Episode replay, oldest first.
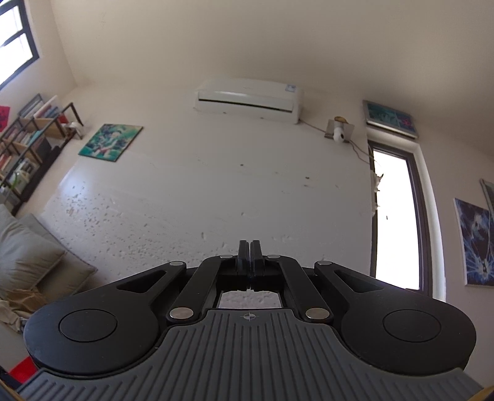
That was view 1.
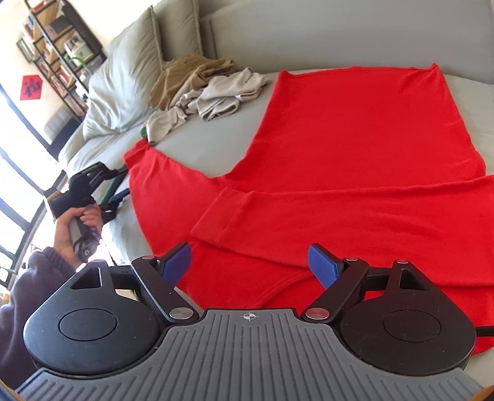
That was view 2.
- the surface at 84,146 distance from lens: 1.05 m
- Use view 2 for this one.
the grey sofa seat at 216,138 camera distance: 0.45 m
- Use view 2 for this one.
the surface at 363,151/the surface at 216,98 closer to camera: the surface at 363,151
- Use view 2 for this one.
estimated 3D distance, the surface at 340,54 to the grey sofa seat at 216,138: 0.38 m
